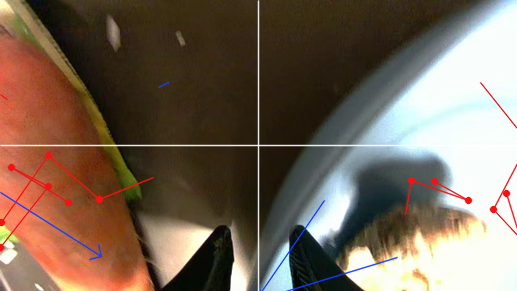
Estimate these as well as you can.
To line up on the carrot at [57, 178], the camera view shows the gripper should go up.
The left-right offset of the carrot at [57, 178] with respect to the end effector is 5.1 cm left.
